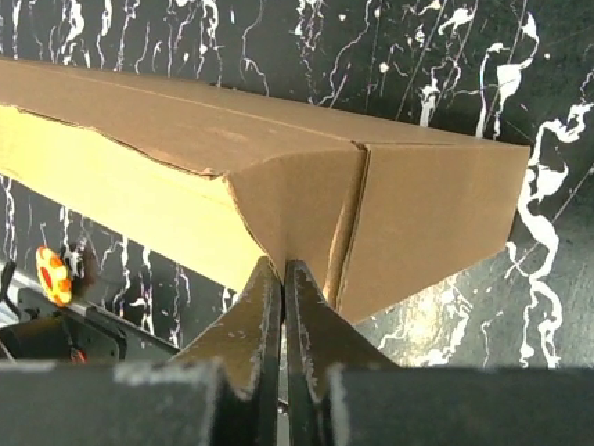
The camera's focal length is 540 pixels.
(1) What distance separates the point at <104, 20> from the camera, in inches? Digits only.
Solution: 20.3
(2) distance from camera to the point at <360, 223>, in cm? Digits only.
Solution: 16.9
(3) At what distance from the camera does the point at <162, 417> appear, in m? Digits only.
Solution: 0.038
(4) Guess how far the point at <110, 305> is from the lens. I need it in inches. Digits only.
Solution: 21.7
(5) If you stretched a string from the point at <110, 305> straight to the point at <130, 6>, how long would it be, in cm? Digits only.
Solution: 29.3
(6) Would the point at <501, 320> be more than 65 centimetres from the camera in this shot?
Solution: no
